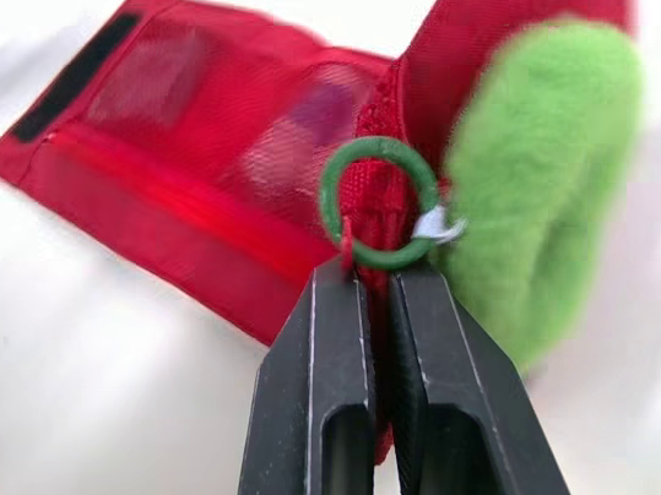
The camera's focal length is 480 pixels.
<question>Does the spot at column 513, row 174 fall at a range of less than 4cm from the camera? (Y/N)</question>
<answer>N.</answer>
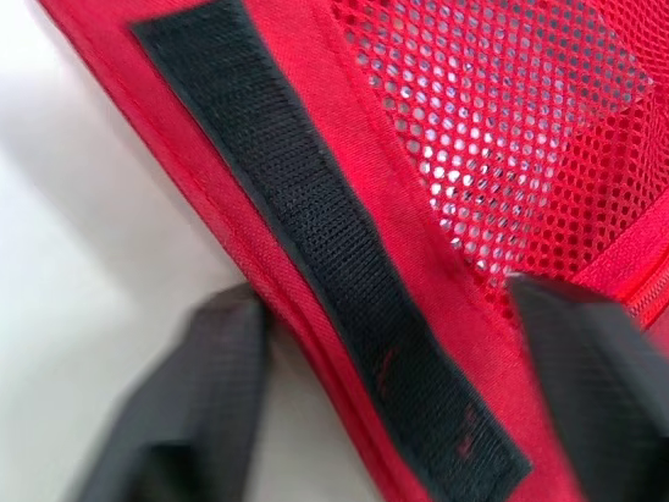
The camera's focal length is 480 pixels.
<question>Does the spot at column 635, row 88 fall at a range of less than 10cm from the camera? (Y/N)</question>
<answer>N.</answer>
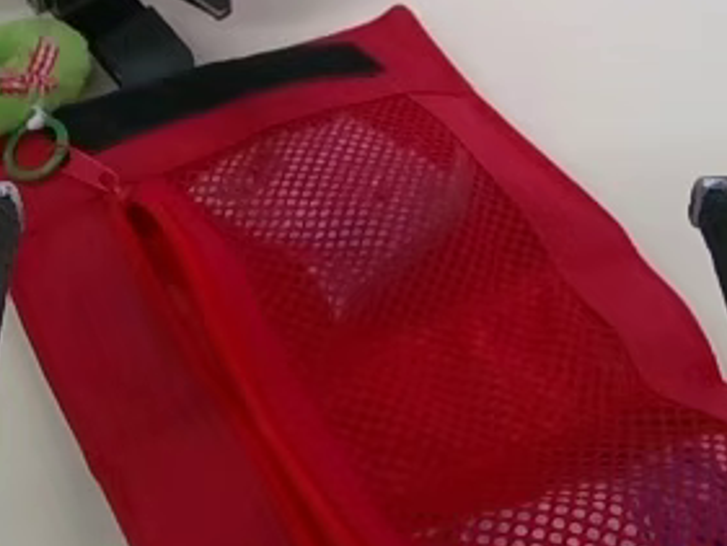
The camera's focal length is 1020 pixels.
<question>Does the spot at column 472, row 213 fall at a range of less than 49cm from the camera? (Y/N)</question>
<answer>Y.</answer>
